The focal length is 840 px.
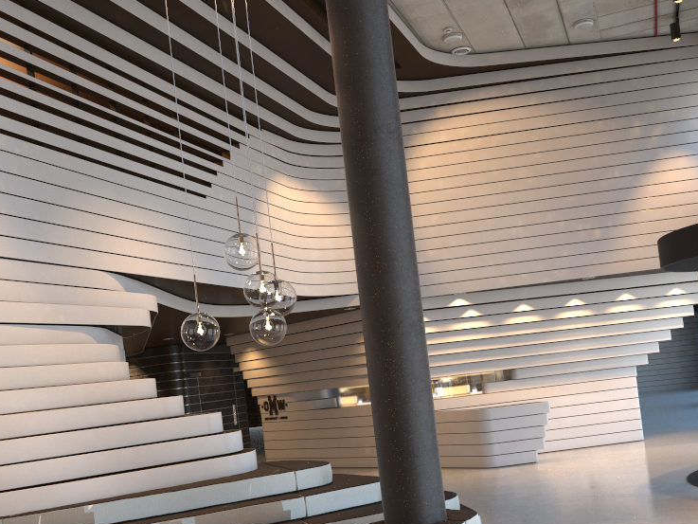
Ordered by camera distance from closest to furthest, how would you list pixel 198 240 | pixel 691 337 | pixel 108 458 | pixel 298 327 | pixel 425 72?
pixel 108 458 < pixel 198 240 < pixel 425 72 < pixel 298 327 < pixel 691 337

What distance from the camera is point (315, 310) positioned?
13.0m

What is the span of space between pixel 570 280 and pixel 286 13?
5.98 m

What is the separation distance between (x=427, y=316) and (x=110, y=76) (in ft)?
20.8

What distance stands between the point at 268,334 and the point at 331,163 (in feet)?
31.5

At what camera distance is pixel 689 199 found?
12.5 metres

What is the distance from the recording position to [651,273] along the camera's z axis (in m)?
13.2

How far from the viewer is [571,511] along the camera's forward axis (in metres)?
8.24

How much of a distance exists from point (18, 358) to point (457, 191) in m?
7.88

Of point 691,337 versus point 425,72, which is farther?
point 691,337

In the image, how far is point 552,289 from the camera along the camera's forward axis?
13145 millimetres

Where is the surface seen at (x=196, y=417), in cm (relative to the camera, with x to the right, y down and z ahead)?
(-128, 130, 693)

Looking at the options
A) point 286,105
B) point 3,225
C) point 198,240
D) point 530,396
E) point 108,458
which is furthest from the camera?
point 530,396

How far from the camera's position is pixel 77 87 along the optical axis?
8249 mm

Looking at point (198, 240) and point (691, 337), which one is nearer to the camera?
point (198, 240)

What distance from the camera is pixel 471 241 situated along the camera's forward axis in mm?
12830

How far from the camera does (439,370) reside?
44.1 feet

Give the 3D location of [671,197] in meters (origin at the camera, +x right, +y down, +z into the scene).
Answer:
(4.81, -0.95, 12.51)

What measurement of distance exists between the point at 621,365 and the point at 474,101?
4987 millimetres

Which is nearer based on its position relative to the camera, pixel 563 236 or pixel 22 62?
pixel 22 62

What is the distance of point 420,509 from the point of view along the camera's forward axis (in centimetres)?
471

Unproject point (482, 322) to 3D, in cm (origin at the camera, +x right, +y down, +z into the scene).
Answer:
(213, 97, 1328)

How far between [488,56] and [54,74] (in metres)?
6.80
